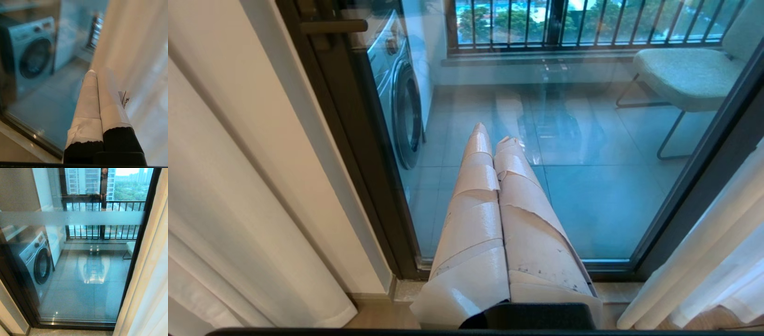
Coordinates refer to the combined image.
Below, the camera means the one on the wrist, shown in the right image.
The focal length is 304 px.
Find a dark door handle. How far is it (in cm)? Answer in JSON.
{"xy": [333, 26], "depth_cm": 51.9}
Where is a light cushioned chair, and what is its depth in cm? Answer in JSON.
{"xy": [685, 74], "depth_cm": 64.8}
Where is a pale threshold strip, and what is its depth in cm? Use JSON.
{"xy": [403, 289], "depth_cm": 122.3}
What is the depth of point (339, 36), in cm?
58.4
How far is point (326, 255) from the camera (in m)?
0.958
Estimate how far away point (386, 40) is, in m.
0.629
